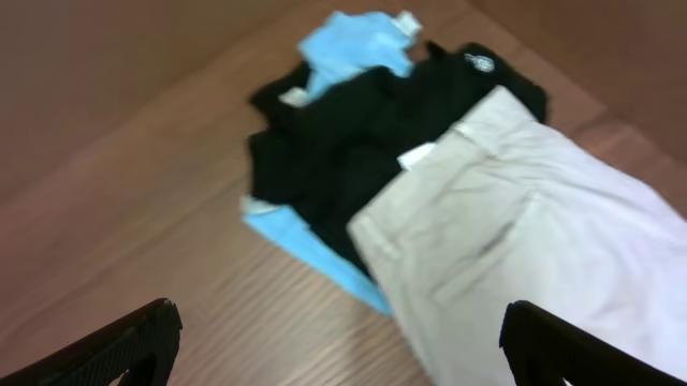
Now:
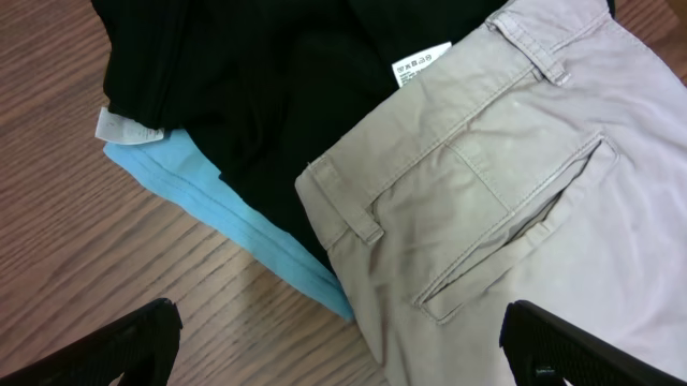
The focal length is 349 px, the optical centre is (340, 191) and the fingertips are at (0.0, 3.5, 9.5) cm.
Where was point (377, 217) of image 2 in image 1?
[397, 244]
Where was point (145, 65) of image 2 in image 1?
[271, 171]
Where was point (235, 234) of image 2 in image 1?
[316, 263]
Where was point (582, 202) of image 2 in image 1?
[526, 228]
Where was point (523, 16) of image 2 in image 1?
[473, 124]
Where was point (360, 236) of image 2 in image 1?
[387, 255]
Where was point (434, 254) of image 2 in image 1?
[434, 264]
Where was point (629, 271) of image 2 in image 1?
[573, 273]
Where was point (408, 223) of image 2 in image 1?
[416, 247]
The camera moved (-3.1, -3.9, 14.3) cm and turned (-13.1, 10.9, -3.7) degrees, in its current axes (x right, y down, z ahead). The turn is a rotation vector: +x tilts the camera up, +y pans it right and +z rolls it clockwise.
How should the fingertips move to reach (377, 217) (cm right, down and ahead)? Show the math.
Match in image 1: (397, 244)
Lens distortion: small
Corrected for the turn = (397, 244) rotated by (13.1, -10.9, 3.7) degrees = (329, 165)
Shift in y = 165 - 217 = -52 px
Pixels from centre = 165 - 191 = -26 px
Depth = (focal length × move down - pixels from centre × move ahead) / shift = (349 × (-3.9) - (-26) × 14.3) / (-52) = (-1361.1 - (-371.8)) / (-52) = -989.3 / (-52) = 19.0 cm
Right of the camera = (x - centre x) × depth / focal length = (377 - 340) × 19.0 / 349 = 2.0 cm
Down from the camera = (y - centre y) × depth / focal length = (217 - 191) × 19.0 / 349 = 1.4 cm
Offset = (right, down, depth) - fingertips = (2.0, 1.4, 19.0) - (0.0, 3.5, 9.5) = (2.0, -2.1, 9.5) cm
Is that point where the fingertips would close? no
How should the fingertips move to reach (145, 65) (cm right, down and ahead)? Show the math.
Match in image 1: (271, 171)
Lens distortion: small
Corrected for the turn = (271, 171) rotated by (13.1, -10.9, 3.7) degrees = (198, 77)
Shift in x = 198 - 145 = 53 px
Pixels from centre = 198 - 340 = -142 px
Depth = (focal length × move right - pixels from centre × move ahead) / shift = (349 × (-3.1) - (-142) × 14.3) / 53 = (-1081.9 - (-2030.6)) / 53 = 948.7 / 53 = 17.9 cm
Right of the camera = (x - centre x) × depth / focal length = (145 - 340) × 17.9 / 349 = -10.0 cm
Down from the camera = (y - centre y) × depth / focal length = (65 - 191) × 17.9 / 349 = -6.5 cm
Offset = (right, down, depth) - fingertips = (-10.0, -6.5, 17.9) - (0.0, 3.5, 9.5) = (-10.0, -10.0, 8.4) cm
Is that point where the fingertips would close? no
